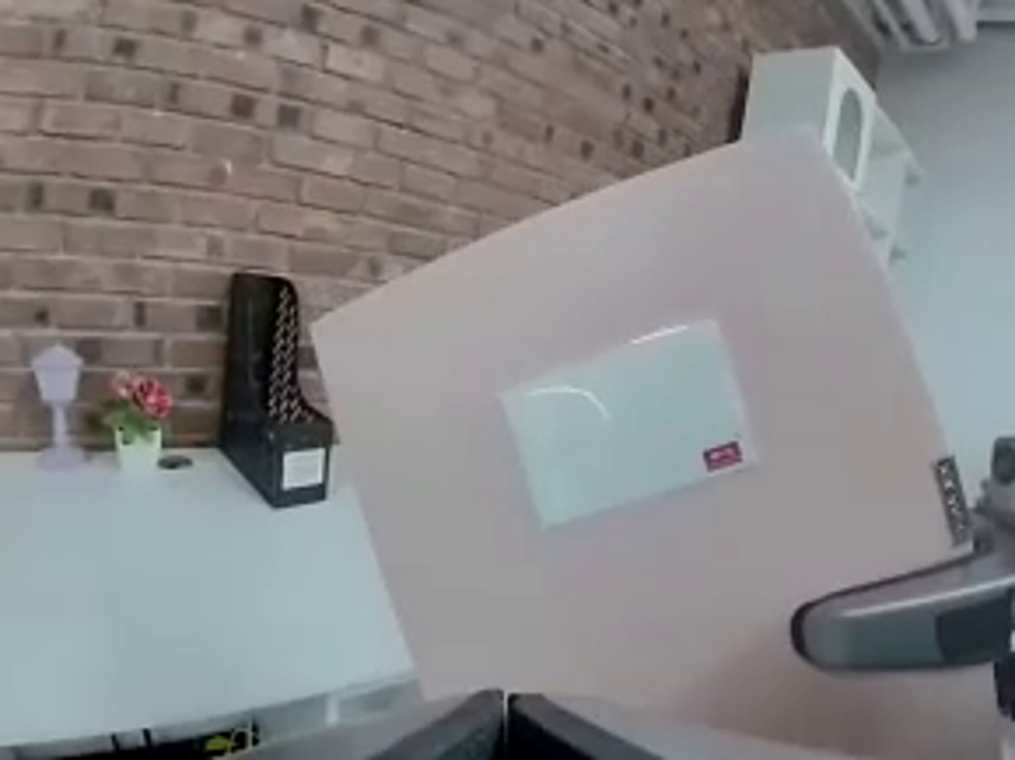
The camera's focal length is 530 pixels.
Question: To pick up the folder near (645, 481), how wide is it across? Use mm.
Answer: 56mm

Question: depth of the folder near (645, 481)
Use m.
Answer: 0.193m

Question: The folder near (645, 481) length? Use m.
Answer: 0.086m

